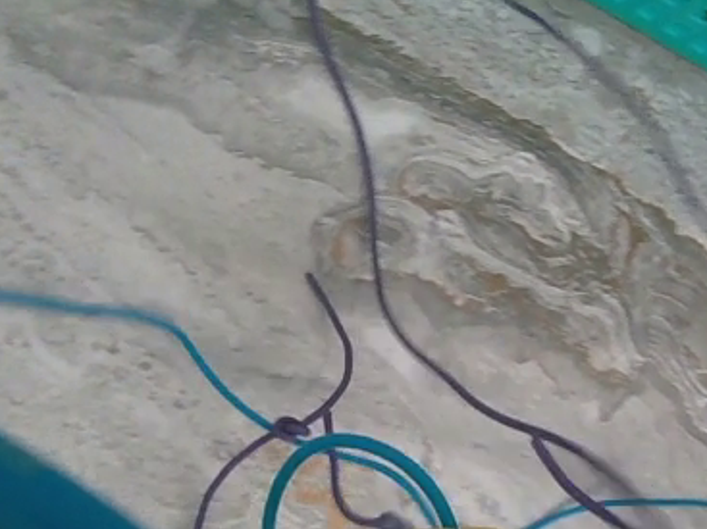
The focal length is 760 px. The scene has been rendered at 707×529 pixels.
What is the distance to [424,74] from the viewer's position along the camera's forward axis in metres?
0.215

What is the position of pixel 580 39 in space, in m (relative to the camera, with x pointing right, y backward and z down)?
(0.070, -0.229, -0.070)

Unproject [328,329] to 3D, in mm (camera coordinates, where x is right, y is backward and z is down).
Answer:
(-6, -197, 17)

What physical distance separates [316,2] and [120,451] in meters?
0.126

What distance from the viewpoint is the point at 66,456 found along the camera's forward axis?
0.585 feet

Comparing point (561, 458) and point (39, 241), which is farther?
point (561, 458)

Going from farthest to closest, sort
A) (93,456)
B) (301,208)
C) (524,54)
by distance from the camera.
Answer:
(524,54)
(301,208)
(93,456)

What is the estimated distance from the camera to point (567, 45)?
228 millimetres

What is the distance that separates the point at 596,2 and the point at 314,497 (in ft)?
0.547

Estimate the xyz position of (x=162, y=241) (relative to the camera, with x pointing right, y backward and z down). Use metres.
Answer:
(-0.046, -0.191, -0.005)

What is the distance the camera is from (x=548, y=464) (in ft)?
0.673

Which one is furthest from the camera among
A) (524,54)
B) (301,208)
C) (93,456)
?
(524,54)

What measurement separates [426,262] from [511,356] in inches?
1.40

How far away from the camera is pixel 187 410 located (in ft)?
0.610

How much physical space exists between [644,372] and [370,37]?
126 mm

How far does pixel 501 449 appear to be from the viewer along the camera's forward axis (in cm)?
20.3

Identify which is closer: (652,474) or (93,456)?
(93,456)

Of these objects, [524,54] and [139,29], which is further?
[524,54]

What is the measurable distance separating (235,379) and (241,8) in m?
0.097

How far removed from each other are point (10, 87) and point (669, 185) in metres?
0.185

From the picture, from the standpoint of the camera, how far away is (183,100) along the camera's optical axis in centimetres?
19.8

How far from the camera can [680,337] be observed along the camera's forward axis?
22.2 centimetres

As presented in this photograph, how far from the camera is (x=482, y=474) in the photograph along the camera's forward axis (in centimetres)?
20.0
